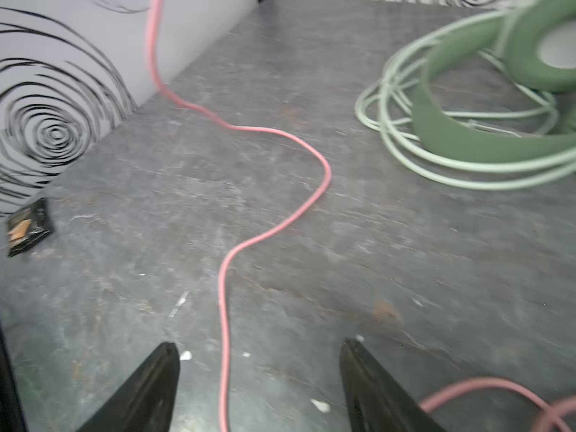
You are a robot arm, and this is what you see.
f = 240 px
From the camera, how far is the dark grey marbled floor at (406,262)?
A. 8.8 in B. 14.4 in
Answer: A. 8.8 in
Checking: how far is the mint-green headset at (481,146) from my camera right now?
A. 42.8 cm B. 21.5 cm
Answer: B. 21.5 cm
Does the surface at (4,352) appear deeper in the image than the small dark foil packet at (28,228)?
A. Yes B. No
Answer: B. No
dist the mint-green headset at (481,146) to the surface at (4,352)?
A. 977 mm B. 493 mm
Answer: B. 493 mm
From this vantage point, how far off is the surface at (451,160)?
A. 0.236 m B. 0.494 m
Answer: A. 0.236 m
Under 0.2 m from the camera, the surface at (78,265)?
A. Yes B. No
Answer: B. No
